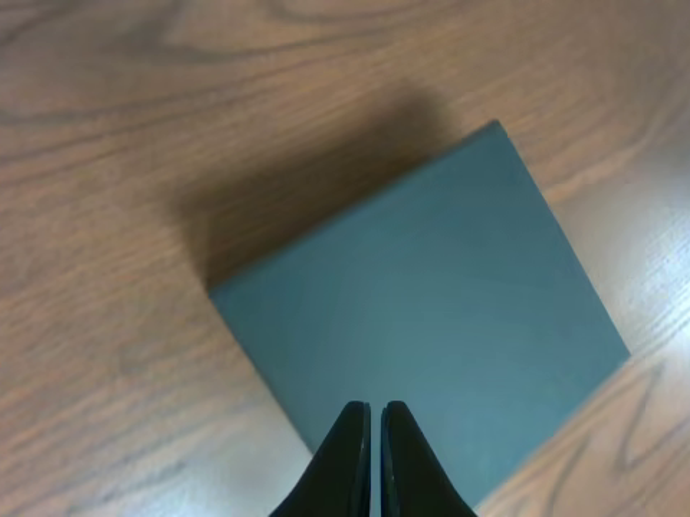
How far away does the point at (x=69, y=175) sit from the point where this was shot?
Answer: 0.291 metres
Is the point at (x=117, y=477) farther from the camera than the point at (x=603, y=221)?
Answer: nope
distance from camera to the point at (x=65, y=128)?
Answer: 0.293 metres
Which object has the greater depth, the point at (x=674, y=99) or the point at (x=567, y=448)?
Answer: the point at (x=674, y=99)
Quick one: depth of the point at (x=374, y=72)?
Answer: 0.359 metres
